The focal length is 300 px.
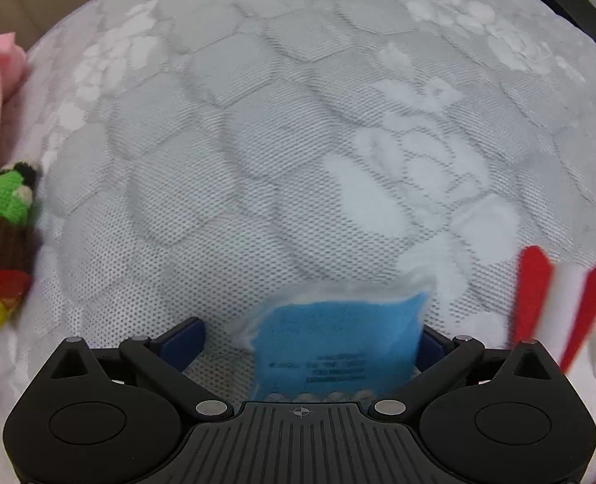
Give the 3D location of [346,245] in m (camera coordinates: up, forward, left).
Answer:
(-0.001, 0.144, -0.023)

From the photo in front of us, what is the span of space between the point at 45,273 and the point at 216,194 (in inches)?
5.14

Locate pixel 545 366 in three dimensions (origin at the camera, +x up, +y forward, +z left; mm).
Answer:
(-37, 62, -74)

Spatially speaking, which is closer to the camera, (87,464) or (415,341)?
(87,464)

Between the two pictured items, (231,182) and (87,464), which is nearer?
(87,464)

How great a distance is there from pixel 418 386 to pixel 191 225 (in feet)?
0.425

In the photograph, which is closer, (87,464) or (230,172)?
(87,464)

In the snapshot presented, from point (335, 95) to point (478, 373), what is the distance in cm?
16.3

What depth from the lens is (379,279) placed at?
13.9 cm

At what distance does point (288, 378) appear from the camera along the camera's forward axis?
0.328ft

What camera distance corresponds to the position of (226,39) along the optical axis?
19.0 centimetres

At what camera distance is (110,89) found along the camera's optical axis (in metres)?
0.185

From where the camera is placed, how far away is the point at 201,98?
17.5cm

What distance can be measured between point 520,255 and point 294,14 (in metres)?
0.238

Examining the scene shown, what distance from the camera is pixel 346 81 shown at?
0.172m

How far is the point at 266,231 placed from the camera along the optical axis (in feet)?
0.489

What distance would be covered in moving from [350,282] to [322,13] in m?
0.212

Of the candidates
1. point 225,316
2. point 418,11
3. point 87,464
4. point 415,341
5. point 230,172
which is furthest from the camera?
point 418,11

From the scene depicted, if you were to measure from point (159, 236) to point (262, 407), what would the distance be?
11.9 centimetres

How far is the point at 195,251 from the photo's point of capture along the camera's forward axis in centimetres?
14.8

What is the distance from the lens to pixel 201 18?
0.203 meters

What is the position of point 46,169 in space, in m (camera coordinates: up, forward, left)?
(0.058, 0.170, 0.195)

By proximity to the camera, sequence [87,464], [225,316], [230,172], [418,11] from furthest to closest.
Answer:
[418,11] → [230,172] → [225,316] → [87,464]
